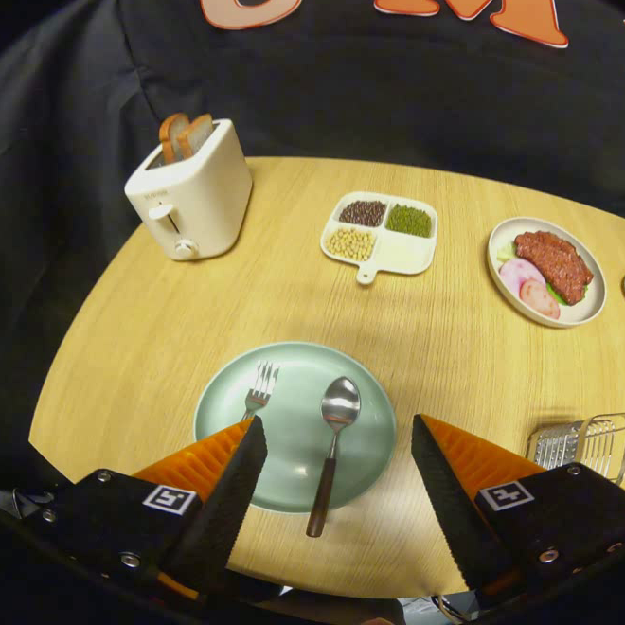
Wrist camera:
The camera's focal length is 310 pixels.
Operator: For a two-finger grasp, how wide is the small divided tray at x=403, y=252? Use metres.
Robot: 0.174 m
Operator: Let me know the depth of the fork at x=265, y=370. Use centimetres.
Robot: 34.6 cm
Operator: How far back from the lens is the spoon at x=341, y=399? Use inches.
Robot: 12.7 in
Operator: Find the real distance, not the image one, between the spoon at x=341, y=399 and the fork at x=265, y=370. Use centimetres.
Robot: 9.6 cm
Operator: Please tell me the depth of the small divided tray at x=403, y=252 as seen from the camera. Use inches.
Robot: 17.4 in
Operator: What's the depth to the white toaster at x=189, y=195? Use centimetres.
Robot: 35.4 cm
